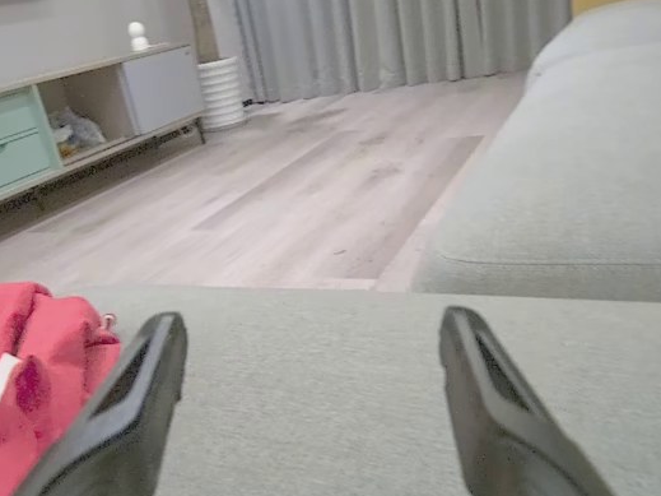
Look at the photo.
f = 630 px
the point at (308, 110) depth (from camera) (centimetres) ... 355.9
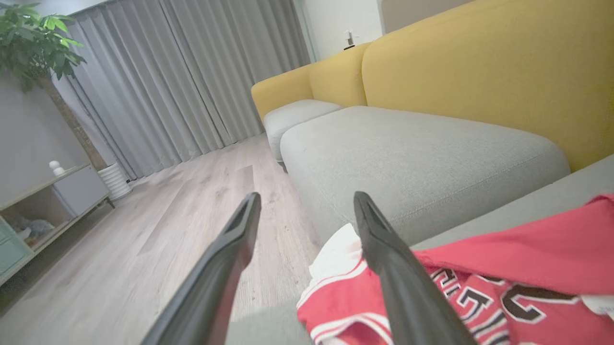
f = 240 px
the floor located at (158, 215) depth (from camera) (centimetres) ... 177.2
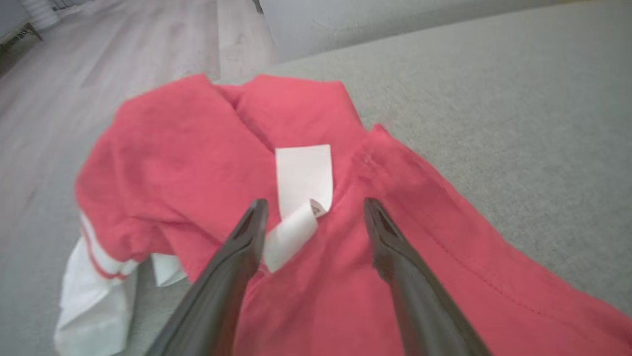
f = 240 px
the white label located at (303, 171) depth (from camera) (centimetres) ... 11.3
